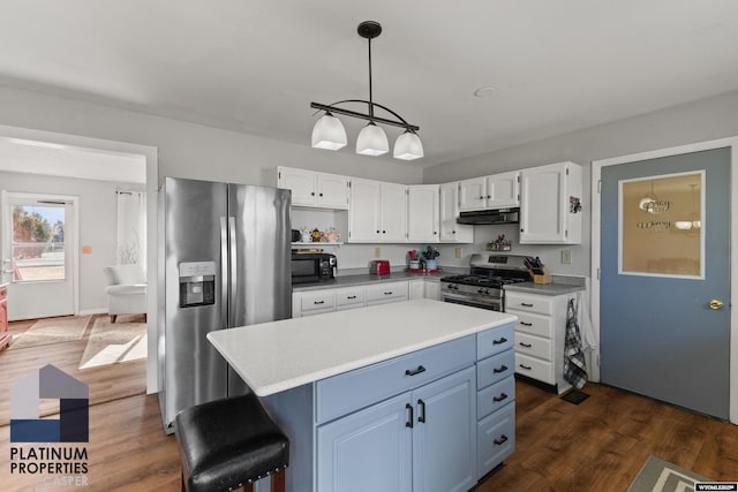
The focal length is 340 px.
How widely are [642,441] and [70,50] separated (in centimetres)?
435

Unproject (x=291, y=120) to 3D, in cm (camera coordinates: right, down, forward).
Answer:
(-71, -115, 316)

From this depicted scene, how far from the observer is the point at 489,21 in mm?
1761

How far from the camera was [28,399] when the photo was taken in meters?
2.98

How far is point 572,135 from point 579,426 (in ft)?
8.72

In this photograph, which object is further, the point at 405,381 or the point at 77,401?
the point at 77,401

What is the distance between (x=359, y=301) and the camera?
143 inches

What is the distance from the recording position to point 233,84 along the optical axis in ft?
8.09

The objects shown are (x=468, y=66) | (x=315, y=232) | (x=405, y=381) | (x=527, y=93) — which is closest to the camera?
(x=405, y=381)

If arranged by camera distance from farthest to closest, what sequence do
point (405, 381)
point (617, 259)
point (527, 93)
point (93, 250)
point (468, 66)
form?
point (93, 250), point (617, 259), point (527, 93), point (468, 66), point (405, 381)

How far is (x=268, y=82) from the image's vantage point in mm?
2436

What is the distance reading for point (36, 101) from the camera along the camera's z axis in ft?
8.34

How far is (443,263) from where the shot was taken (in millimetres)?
4781

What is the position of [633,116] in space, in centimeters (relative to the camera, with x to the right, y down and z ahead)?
(234, -114, 304)

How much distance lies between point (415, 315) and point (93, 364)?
3.75 meters

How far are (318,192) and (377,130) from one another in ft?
6.40

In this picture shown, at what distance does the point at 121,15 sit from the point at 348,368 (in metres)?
2.01

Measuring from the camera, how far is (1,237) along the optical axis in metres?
5.31

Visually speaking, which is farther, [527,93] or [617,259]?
[617,259]

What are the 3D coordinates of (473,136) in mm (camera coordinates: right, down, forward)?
(1113, -1168, 3672)

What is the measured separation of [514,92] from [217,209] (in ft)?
7.85

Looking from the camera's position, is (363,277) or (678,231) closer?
(678,231)

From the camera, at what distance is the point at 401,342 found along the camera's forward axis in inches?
60.2
